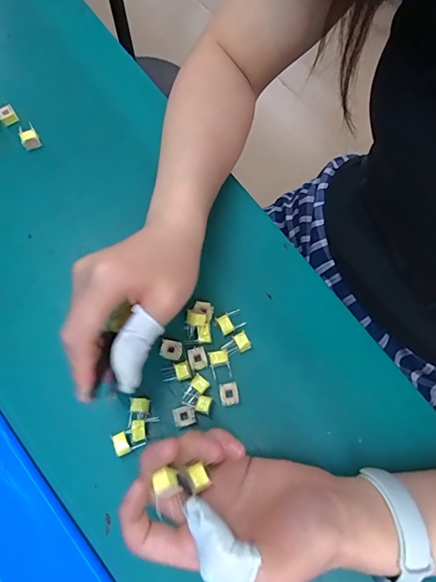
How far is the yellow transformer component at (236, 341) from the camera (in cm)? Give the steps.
Edges: (221, 349), (247, 335)
Real size ≈ 2.4 cm
Size in pixels = √((247 − 221)² + (349 − 335)²) = 30 px
Focal length ≈ 410 px
Depth = focal length × real size ÷ size in pixels = 410 × 2.4 ÷ 30 = 32.8 cm
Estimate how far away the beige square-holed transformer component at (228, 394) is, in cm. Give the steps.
Edges: (226, 382), (231, 406)
Real size ≈ 2.0 cm
Size in pixels = √((231 − 226)² + (406 − 382)²) = 25 px
Depth = focal length × real size ÷ size in pixels = 410 × 2.0 ÷ 25 = 32.8 cm
